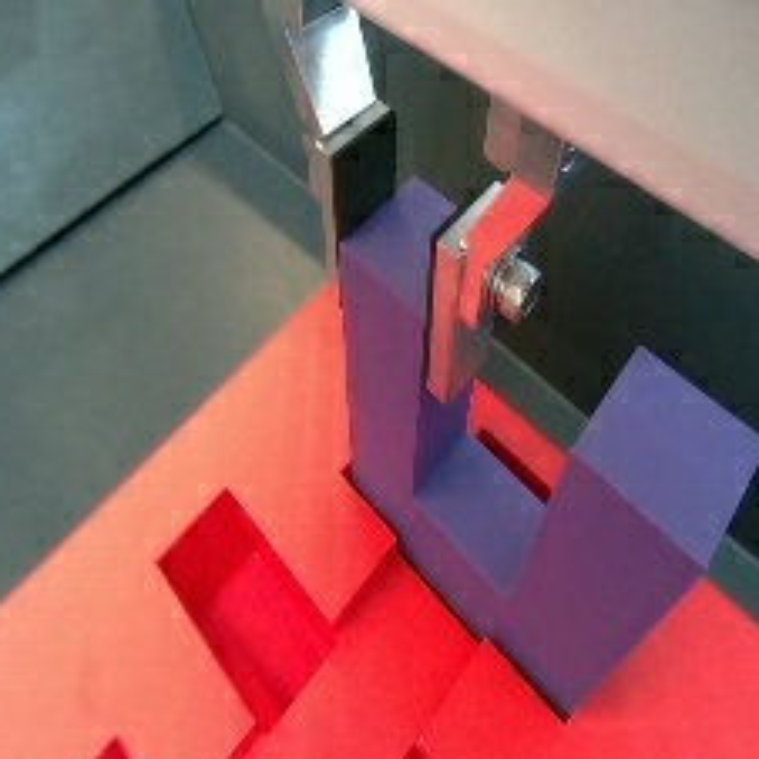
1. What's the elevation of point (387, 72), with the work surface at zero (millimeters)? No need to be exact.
75mm
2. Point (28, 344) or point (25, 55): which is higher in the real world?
Point (25, 55)
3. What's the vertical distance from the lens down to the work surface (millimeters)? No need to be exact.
231mm
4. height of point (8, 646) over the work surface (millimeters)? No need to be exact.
53mm
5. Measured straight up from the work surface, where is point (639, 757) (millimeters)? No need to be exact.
53mm
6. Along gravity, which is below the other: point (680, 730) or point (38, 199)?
Point (38, 199)
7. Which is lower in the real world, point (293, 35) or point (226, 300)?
Point (226, 300)
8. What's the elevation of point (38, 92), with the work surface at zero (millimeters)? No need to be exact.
49mm
